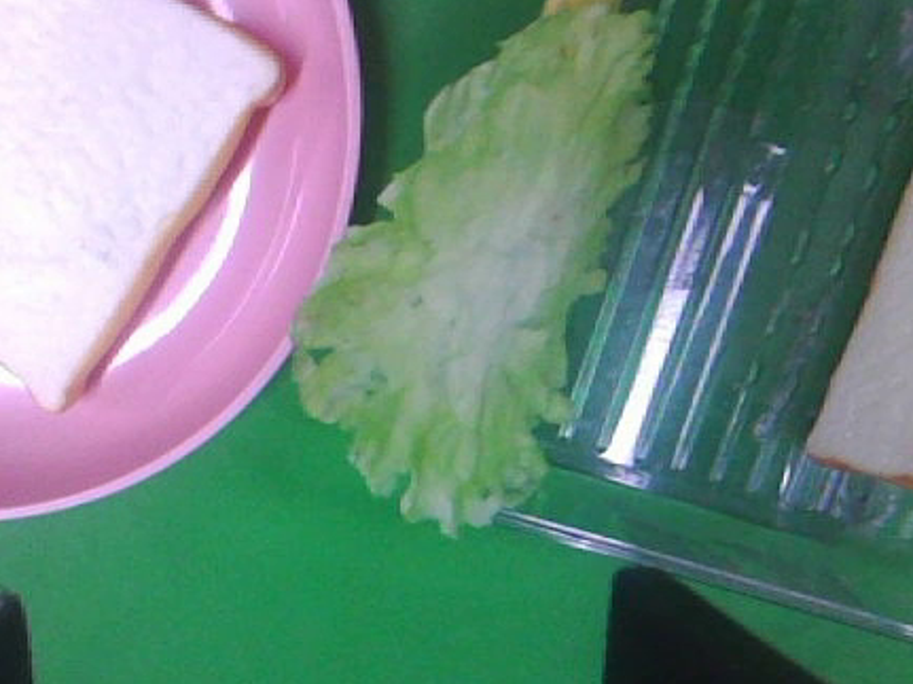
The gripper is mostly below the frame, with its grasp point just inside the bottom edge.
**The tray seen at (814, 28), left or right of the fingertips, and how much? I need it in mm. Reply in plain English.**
The side offset from the fingertips to the tray seen at (814, 28) works out to 136 mm to the right.

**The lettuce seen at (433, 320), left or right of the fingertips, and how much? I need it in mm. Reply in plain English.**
The side offset from the fingertips to the lettuce seen at (433, 320) works out to 29 mm to the right.

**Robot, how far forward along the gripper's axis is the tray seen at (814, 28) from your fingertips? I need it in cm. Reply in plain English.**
The approach-axis offset between the TCP and the tray seen at (814, 28) is 18.6 cm.

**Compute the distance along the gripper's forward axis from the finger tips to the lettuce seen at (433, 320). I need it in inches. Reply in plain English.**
Ignoring sideways offset, the lettuce seen at (433, 320) is ahead of the fingertips along the gripper's axis by 4.3 in.

